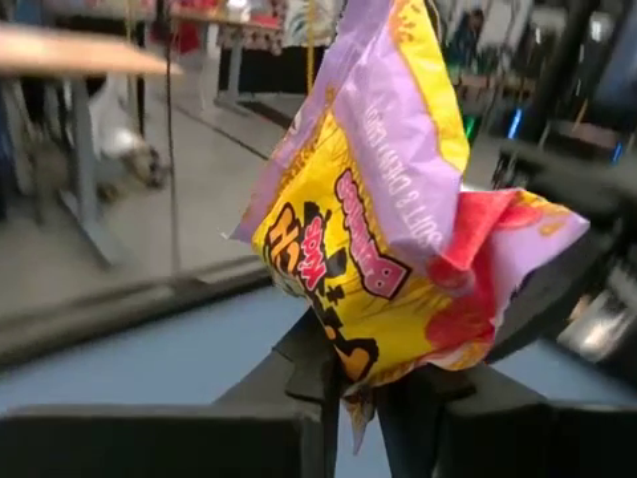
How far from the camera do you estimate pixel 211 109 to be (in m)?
4.930

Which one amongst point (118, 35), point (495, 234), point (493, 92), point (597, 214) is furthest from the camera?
point (493, 92)

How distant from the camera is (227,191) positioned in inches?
119.08

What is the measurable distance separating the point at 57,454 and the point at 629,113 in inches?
43.90

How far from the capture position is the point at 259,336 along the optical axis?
1.526 feet

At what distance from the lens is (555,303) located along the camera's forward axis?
0.184 m

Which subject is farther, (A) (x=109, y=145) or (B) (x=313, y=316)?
(A) (x=109, y=145)

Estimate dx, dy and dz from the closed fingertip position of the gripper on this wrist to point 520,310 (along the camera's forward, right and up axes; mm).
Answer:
(72, 78, -10)

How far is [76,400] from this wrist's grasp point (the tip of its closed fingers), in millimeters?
338

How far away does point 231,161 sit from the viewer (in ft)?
11.752

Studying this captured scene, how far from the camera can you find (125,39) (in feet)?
8.454

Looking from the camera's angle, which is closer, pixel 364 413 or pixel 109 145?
pixel 364 413

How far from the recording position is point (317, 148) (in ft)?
0.297

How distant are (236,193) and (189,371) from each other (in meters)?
2.706

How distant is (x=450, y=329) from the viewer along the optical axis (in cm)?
7.1

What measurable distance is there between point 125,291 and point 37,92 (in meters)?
1.562

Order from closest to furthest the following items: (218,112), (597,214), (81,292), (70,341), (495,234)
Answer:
1. (495,234)
2. (597,214)
3. (70,341)
4. (81,292)
5. (218,112)

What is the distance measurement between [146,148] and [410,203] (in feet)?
10.728

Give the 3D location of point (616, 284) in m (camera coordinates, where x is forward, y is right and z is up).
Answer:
(0.199, 0.137, -0.021)

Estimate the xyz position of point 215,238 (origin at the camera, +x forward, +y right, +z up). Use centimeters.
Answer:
(241.3, -58.1, 0.3)

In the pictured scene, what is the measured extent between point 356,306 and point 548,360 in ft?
1.785

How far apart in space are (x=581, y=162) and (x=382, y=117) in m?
1.029

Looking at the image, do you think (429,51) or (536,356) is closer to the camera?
(429,51)

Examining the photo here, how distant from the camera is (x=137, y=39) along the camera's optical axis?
2643mm

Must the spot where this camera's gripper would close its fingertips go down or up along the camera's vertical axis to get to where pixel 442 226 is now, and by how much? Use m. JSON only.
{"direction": "up", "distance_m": 0.022}

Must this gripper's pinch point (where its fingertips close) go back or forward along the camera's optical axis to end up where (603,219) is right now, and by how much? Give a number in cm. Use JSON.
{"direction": "forward", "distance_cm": 8.4}

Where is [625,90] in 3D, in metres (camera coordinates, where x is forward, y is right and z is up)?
(0.835, 0.590, 0.284)
